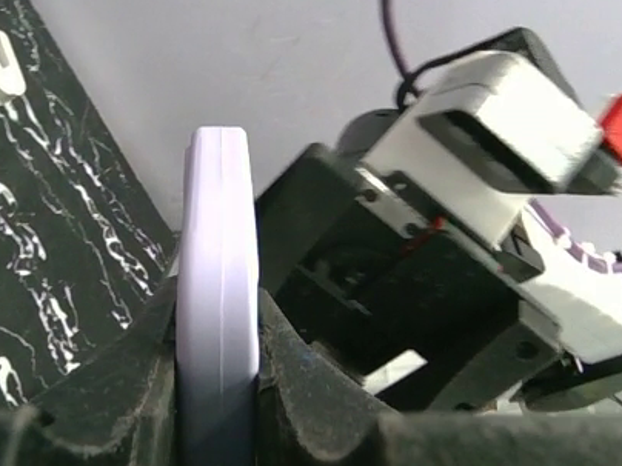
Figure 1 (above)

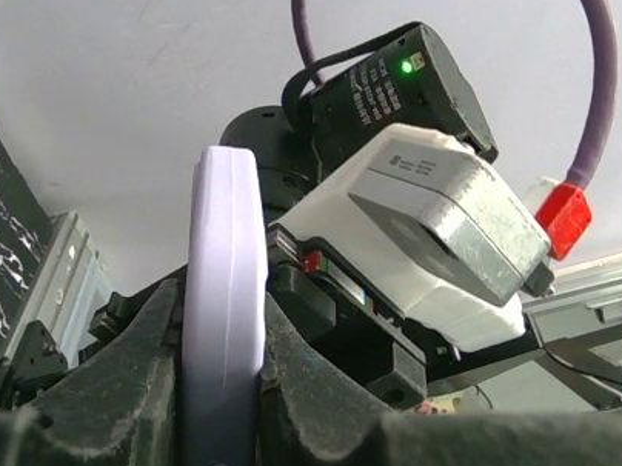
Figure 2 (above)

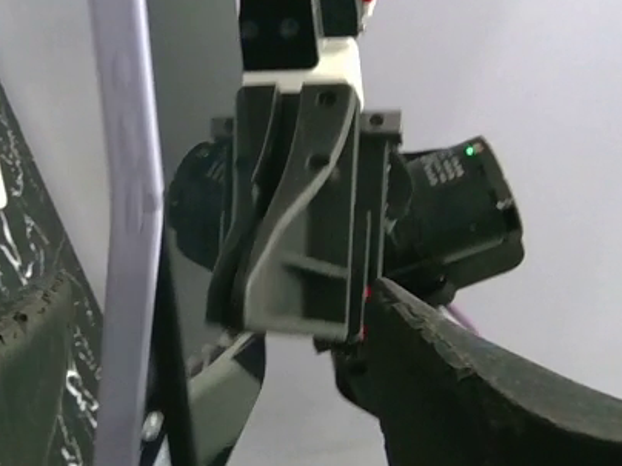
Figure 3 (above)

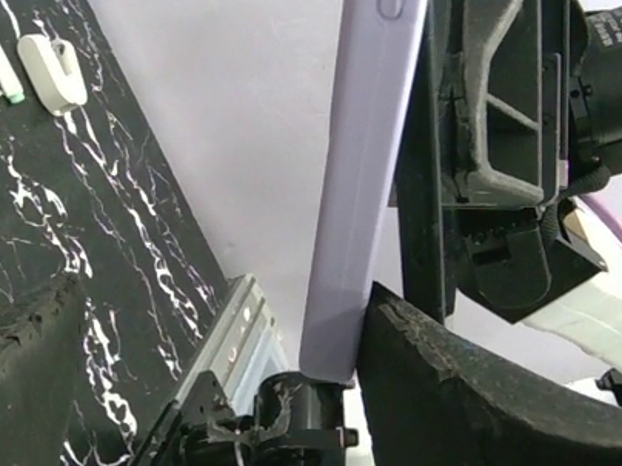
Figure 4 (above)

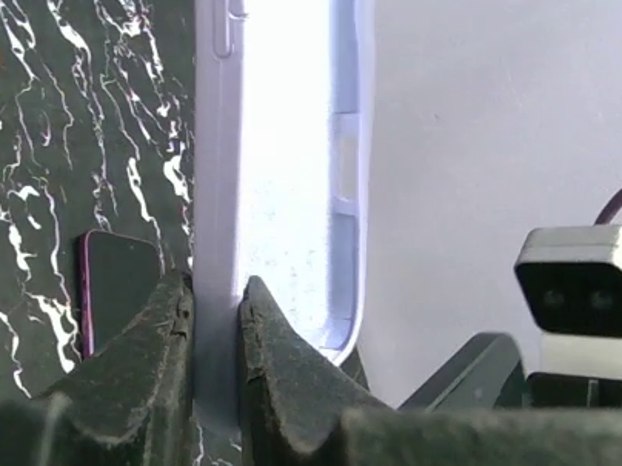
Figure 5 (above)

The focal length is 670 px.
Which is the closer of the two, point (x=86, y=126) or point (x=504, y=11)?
I'd say point (x=86, y=126).
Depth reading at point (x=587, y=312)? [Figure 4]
Point (x=587, y=312) sits about 38.3 cm away.
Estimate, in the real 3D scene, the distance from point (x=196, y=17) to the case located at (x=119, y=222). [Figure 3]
Just about 5.7 cm.
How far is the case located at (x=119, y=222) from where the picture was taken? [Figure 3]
The case located at (x=119, y=222) sits about 14.1 cm away.
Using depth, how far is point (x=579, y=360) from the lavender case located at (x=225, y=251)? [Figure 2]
Best guess: 85.7 cm.
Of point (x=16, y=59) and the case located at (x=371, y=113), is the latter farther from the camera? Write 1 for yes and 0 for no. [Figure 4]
0
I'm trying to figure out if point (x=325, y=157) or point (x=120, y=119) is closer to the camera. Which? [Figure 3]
That's point (x=120, y=119).
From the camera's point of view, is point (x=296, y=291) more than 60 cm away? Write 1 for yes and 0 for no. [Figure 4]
1
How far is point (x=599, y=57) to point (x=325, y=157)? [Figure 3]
Close to 54.5 cm.
